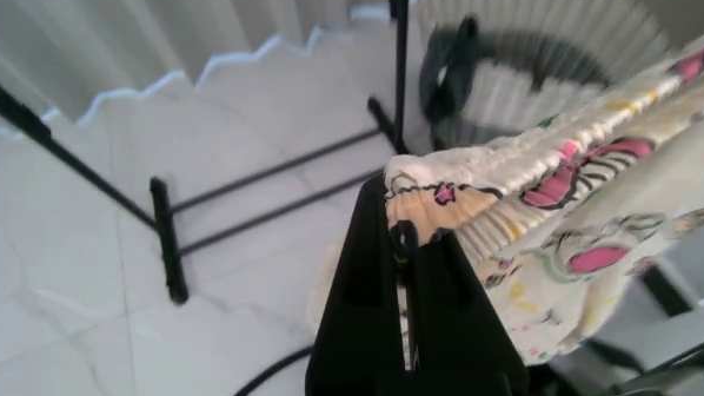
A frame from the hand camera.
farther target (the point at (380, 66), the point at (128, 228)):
point at (380, 66)
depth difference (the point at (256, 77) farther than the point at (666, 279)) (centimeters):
51.3
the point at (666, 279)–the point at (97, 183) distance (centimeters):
126.6
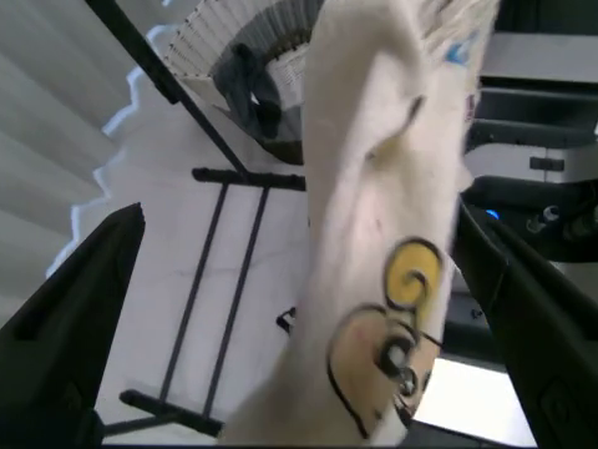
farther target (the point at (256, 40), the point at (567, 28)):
point at (256, 40)
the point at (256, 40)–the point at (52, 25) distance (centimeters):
63.4
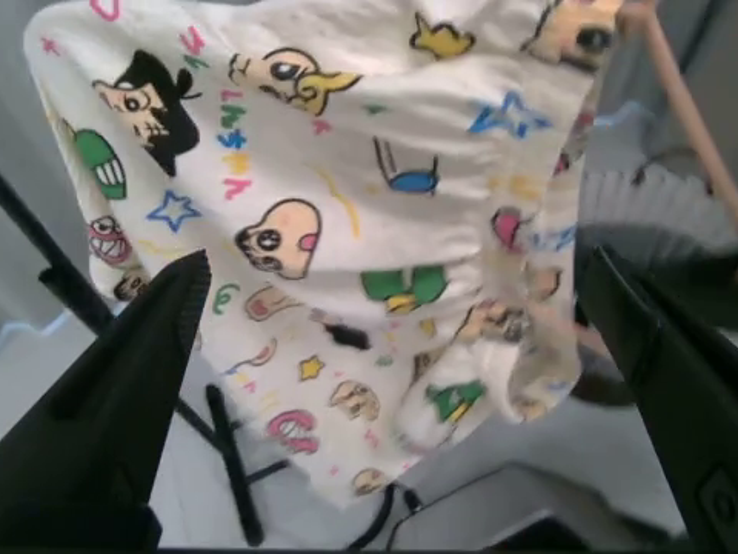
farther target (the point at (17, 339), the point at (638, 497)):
point at (17, 339)
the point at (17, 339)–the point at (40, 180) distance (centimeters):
55.5
